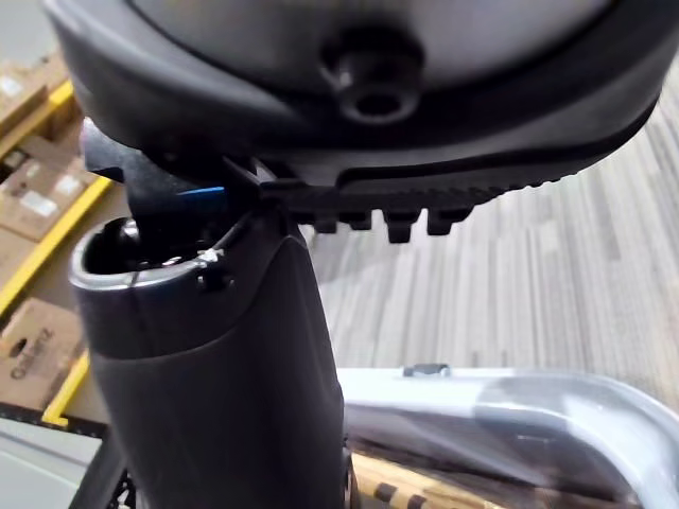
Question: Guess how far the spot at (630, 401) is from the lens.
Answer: 12.0 cm

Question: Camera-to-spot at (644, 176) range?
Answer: 60.9 cm

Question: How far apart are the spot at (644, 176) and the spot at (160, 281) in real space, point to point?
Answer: 83.6 cm

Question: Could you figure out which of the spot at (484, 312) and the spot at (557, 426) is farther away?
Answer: the spot at (484, 312)

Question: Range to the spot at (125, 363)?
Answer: 5.6 cm

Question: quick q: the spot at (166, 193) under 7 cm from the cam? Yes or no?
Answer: yes

